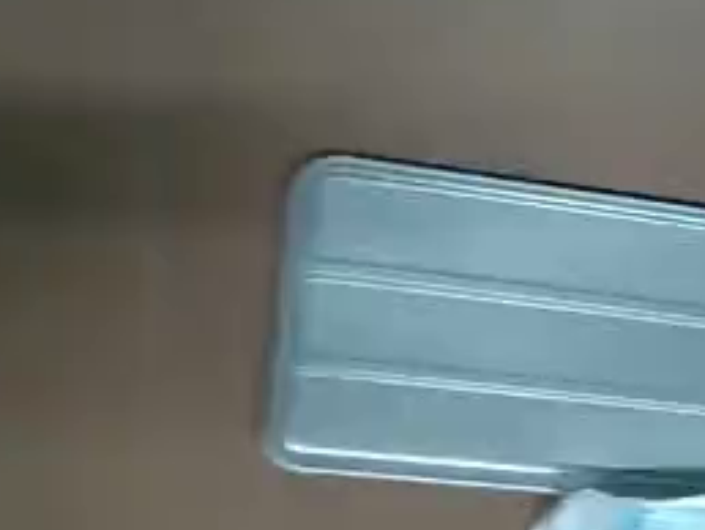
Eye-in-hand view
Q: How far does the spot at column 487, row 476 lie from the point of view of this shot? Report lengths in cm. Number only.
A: 46.8
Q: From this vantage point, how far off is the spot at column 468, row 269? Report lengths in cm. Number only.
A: 41.9
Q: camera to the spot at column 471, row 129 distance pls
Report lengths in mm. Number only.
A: 394
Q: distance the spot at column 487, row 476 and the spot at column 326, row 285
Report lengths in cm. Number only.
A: 12.1
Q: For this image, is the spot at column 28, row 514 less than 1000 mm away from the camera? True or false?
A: true
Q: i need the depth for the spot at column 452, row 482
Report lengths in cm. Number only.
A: 46.7
